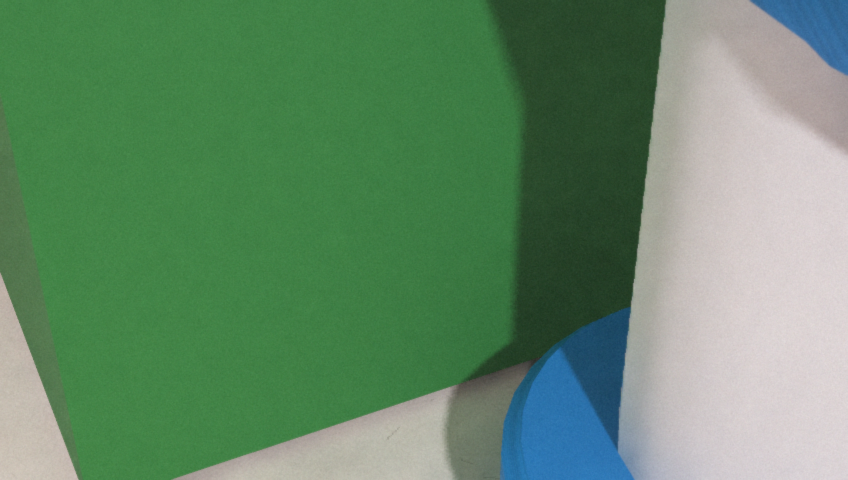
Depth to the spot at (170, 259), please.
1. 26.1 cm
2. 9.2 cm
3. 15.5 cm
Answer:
1
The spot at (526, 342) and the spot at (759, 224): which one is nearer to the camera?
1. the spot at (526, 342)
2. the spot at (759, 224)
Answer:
2
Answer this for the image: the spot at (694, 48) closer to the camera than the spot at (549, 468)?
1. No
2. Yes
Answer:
2
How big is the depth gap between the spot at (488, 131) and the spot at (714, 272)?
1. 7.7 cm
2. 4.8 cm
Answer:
1
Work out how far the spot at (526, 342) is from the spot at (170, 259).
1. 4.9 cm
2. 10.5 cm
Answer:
2
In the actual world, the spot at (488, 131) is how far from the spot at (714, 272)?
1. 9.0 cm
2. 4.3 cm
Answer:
1
